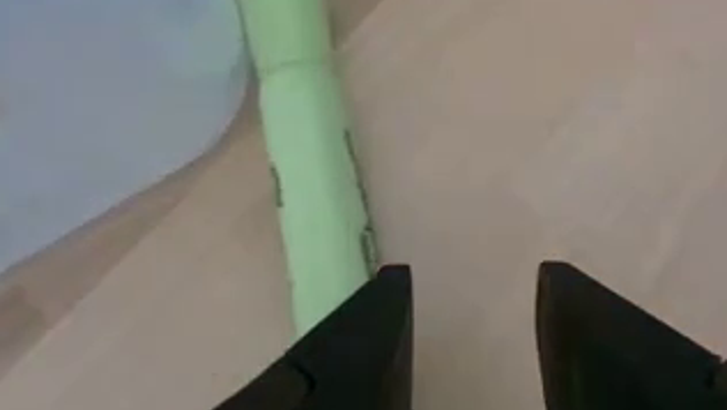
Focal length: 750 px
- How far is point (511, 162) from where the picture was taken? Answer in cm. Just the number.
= 15.7
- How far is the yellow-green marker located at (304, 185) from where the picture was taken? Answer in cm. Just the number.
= 15.0
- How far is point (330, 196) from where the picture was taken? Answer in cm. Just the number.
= 14.9
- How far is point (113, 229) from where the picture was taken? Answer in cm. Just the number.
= 15.3
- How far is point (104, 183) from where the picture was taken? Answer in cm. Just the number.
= 15.5
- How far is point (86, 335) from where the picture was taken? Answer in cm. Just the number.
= 14.7
